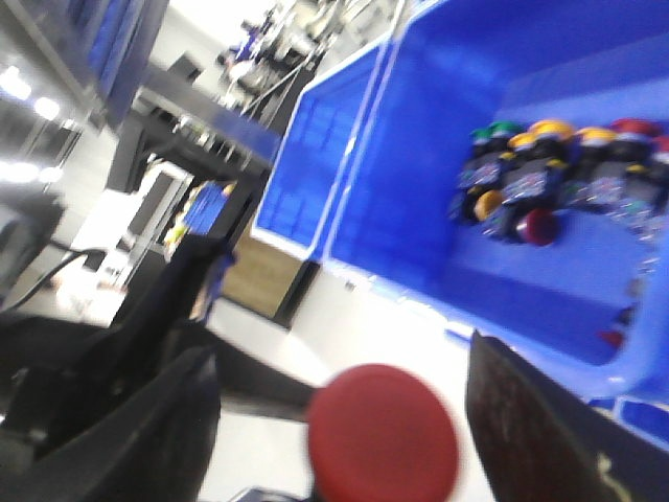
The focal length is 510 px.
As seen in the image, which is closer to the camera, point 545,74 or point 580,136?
point 580,136

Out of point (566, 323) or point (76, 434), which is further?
point (566, 323)

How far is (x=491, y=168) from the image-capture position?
0.602 m

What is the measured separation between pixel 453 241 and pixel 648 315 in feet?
1.421

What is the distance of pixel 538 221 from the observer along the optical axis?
513 millimetres

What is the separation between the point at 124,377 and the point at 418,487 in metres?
0.111

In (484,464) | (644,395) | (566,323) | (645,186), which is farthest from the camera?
(566,323)

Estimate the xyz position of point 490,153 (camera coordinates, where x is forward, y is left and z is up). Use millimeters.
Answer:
(626, -186, 106)

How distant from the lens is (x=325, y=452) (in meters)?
0.127

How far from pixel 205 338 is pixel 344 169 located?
1.637 feet

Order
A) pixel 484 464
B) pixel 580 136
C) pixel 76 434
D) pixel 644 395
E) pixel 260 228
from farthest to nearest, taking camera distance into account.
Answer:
1. pixel 260 228
2. pixel 580 136
3. pixel 644 395
4. pixel 76 434
5. pixel 484 464

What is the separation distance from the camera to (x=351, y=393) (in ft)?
0.443

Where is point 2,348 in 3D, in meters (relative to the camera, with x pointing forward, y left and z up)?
(0.169, 0.110, -0.035)

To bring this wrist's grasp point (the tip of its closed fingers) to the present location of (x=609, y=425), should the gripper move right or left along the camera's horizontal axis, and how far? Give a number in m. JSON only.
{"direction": "right", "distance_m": 0.041}

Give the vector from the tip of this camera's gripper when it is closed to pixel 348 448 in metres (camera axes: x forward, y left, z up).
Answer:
(0.010, -0.002, -0.020)

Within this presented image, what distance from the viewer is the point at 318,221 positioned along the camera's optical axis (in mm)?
1052

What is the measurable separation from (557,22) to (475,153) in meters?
0.175

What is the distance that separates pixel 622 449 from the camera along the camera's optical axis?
7.2 centimetres

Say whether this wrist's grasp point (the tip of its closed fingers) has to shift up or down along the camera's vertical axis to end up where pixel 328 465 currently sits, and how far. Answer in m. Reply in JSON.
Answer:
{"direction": "down", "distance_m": 0.023}

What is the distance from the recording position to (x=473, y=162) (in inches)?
25.44

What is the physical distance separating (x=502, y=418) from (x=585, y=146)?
0.457m

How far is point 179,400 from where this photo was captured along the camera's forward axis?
9.3cm

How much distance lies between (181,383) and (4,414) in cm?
9.6

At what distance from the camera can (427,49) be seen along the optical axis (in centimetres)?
64.1

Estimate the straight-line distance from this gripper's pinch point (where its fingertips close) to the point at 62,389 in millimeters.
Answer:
94

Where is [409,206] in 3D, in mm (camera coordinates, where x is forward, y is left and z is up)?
(647, -90, 43)

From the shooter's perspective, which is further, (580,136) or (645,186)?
(580,136)
